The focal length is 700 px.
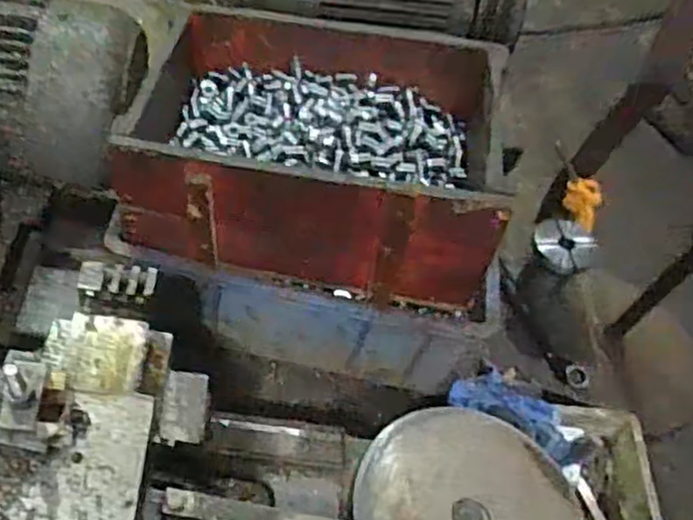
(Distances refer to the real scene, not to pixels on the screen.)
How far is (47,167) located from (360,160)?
1.018ft

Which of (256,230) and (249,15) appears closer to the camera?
(256,230)

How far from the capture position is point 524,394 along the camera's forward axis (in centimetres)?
79.7

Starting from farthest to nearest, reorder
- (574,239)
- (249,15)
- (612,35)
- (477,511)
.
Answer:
(612,35), (574,239), (249,15), (477,511)

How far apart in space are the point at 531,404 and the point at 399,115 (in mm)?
334

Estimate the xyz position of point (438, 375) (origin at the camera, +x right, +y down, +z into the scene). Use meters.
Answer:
(0.097, 0.128, 0.794)

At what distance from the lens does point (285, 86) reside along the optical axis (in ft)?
2.485

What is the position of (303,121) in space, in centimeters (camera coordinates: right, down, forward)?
(-4.7, -14.1, 71.8)

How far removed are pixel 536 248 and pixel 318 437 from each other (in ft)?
1.273

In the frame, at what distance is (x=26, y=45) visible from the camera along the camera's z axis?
2.065ft

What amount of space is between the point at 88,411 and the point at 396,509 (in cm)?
26.2

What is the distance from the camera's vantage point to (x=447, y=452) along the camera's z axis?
0.623 meters

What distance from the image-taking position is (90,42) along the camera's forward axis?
637mm

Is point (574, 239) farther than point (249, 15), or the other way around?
point (574, 239)

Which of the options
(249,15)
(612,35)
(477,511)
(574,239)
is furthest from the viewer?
(612,35)

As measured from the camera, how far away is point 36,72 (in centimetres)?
62.1

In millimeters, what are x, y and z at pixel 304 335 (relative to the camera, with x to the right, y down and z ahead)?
(-48, 82, 759)

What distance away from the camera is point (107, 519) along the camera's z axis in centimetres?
46.7

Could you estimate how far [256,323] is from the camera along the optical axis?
0.751 meters

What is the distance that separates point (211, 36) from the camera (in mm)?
763

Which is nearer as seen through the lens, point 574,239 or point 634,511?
point 634,511

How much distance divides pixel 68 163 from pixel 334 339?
0.332 meters

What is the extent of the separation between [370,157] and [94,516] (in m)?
0.416
